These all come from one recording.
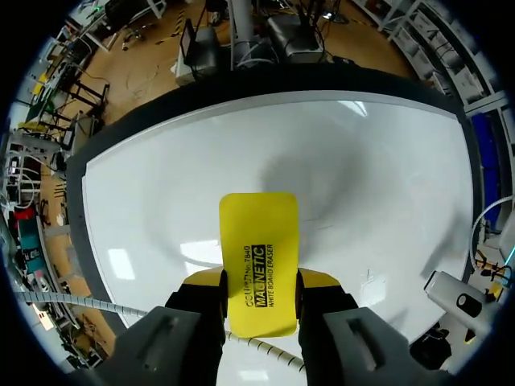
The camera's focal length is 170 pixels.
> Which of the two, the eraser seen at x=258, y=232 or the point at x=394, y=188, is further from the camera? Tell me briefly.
That's the point at x=394, y=188.
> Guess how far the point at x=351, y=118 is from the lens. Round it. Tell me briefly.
The depth is 0.18 m.
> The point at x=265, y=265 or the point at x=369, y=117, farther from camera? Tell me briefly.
The point at x=369, y=117 is more distant.
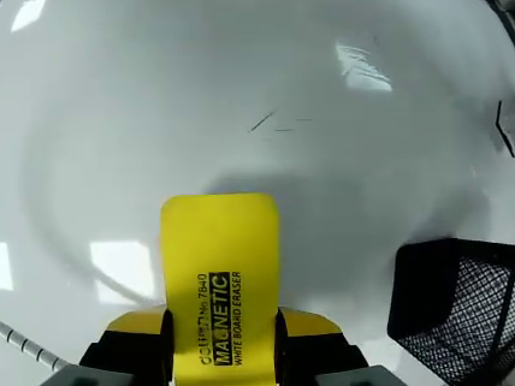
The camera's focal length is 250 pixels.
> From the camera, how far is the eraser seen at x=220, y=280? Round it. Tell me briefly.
Around 0.09 m.
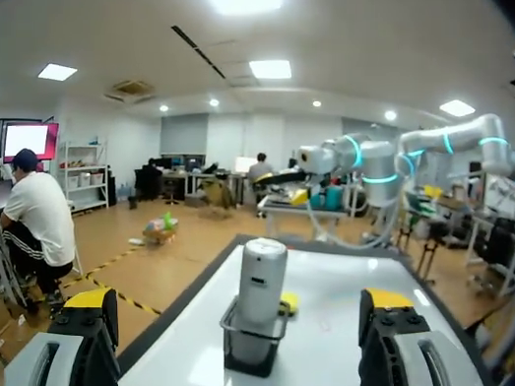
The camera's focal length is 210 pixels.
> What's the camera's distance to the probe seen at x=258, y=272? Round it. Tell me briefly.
It's roughly 0.20 m from the lens.
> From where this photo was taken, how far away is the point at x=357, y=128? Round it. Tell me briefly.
Close to 4.64 m.
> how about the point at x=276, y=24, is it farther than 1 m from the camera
yep
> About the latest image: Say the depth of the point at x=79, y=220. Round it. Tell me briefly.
2.82 m from the camera.
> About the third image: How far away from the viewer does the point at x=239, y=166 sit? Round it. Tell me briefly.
I'd say 4.93 m.
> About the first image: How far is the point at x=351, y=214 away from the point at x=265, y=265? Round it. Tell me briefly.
approx 0.14 m
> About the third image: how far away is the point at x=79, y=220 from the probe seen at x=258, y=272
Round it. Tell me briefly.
About 4.24 m apart.
